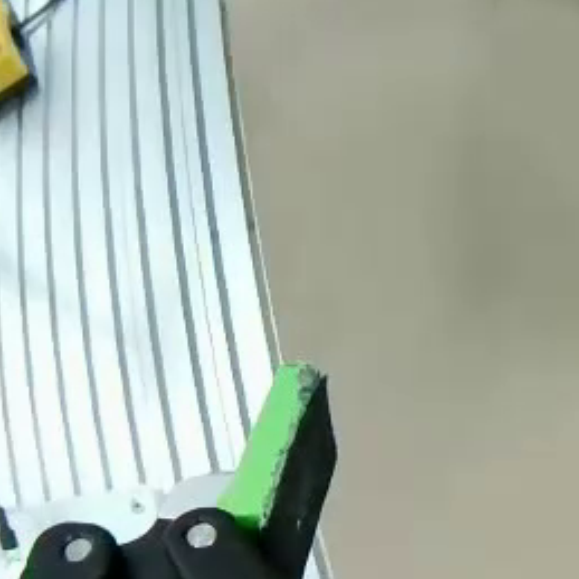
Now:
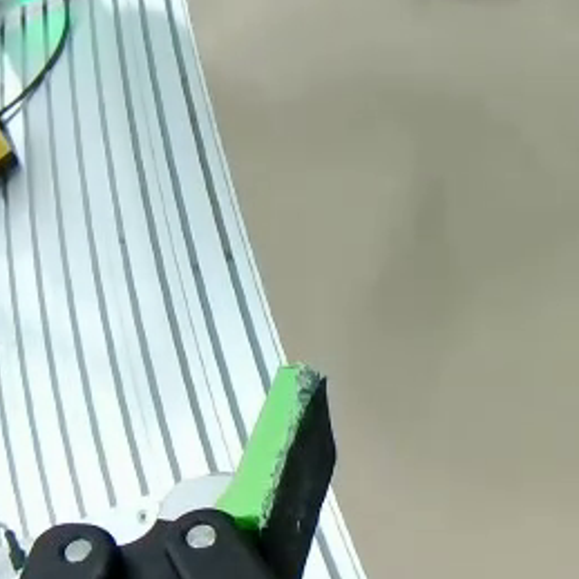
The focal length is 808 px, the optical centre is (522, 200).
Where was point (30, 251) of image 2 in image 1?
[41, 187]
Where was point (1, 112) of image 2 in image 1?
[23, 25]
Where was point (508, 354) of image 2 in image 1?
[541, 450]
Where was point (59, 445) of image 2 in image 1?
[56, 411]
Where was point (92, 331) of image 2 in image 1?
[99, 290]
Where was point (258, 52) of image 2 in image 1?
[297, 24]
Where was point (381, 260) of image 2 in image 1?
[411, 314]
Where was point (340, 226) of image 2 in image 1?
[369, 265]
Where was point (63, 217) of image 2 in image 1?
[79, 154]
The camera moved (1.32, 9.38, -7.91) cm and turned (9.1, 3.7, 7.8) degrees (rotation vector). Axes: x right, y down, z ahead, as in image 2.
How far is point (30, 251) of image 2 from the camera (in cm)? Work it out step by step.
In image 1: (41, 187)
Lens distortion: too large to triangulate
Depth ≈ 64.2 cm
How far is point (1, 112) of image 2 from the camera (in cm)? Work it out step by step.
In image 1: (23, 25)
Lens distortion: too large to triangulate
Depth ≈ 71.2 cm
